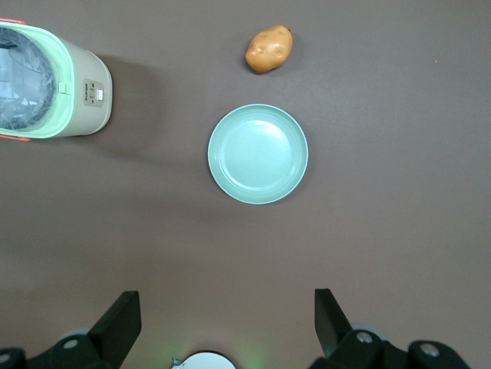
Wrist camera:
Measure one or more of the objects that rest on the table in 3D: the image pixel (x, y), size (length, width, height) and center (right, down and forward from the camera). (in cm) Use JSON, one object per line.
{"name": "turquoise plate", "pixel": [258, 154], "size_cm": [19.3, 19.1, 2.0], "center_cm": [2.5, -6.0, 59.5]}

